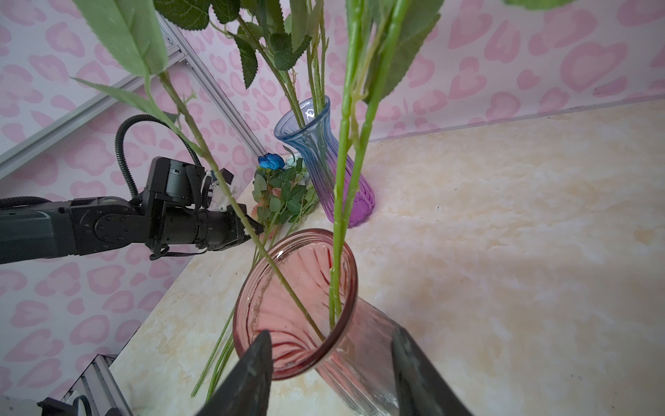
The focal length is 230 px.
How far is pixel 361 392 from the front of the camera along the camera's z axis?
205 millimetres

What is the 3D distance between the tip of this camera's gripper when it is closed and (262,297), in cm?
11.0

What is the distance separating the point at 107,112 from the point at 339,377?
79.3 cm

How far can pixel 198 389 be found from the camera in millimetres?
400

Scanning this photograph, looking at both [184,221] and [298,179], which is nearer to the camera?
[184,221]

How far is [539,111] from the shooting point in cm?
45.4

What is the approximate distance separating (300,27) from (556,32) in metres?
0.443

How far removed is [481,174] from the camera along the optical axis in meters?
0.413

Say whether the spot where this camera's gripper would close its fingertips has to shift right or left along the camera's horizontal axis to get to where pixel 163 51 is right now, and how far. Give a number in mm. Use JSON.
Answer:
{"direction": "left", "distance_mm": 89}

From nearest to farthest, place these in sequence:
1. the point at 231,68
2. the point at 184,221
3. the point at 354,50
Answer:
the point at 354,50 < the point at 184,221 < the point at 231,68

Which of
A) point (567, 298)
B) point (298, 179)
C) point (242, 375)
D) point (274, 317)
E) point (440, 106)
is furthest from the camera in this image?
point (298, 179)

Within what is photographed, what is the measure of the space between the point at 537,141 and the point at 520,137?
0.094 feet

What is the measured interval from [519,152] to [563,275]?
218mm

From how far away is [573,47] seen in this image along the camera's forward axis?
0.376m

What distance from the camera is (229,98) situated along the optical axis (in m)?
0.809

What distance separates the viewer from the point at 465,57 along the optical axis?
0.445 m

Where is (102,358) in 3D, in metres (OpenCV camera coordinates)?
(-0.580, 0.353, 0.587)

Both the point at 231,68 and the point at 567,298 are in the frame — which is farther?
the point at 231,68

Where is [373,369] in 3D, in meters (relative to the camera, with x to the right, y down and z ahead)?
(0.038, 0.131, 0.204)

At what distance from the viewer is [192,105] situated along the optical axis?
0.751 meters

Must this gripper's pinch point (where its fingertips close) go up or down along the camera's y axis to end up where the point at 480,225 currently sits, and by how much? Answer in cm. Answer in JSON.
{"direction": "up", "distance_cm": 2.8}

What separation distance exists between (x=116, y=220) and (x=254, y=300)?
0.813ft

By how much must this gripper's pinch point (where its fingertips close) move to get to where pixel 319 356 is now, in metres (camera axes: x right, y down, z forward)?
(-0.005, 0.024, 0.030)

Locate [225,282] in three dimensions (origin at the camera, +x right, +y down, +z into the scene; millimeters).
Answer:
(-247, 161, 546)

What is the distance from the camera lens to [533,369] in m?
0.236

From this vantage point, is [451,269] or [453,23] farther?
[453,23]

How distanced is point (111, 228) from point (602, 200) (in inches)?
24.99
